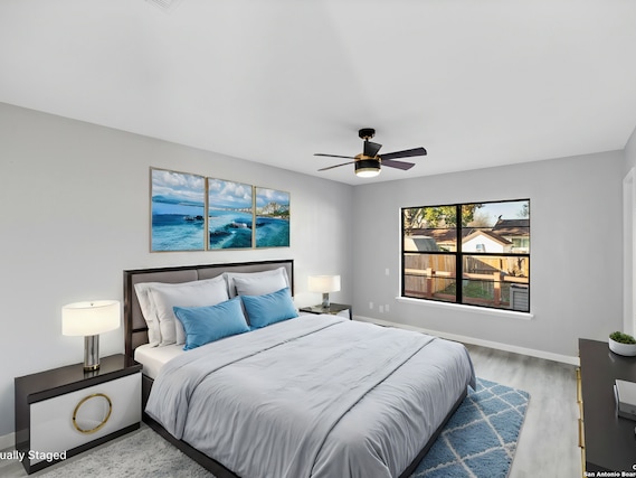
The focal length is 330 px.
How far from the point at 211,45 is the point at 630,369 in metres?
3.39

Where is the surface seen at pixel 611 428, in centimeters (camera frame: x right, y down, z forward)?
(148, 95, 166)

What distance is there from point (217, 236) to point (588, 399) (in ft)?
11.4

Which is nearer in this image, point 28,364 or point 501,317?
point 28,364

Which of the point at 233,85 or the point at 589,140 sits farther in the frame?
the point at 589,140

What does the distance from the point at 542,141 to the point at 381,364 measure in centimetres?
279

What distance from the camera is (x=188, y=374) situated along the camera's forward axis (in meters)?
2.39

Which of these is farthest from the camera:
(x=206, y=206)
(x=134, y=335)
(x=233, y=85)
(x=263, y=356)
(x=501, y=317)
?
(x=501, y=317)

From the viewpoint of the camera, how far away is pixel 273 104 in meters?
2.52

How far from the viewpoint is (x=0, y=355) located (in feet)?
8.15

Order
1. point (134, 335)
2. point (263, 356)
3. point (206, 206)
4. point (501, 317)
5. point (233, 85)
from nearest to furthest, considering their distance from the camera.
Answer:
point (233, 85) → point (263, 356) → point (134, 335) → point (206, 206) → point (501, 317)

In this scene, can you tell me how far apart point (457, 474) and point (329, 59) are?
270cm

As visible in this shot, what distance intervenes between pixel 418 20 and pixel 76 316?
114 inches

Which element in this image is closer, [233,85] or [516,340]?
[233,85]

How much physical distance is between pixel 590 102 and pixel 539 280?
8.19 feet

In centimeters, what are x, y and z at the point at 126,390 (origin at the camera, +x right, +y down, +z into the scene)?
(-151, 119, 266)

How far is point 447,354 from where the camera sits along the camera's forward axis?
2792 mm

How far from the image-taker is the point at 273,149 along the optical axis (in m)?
3.73

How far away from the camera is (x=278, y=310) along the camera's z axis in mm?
3660

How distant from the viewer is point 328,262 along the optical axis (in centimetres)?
551

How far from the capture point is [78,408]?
241 cm

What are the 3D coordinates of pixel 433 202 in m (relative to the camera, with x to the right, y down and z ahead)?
(1.76, -0.56, 5.09)

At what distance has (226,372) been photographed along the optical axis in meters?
2.34
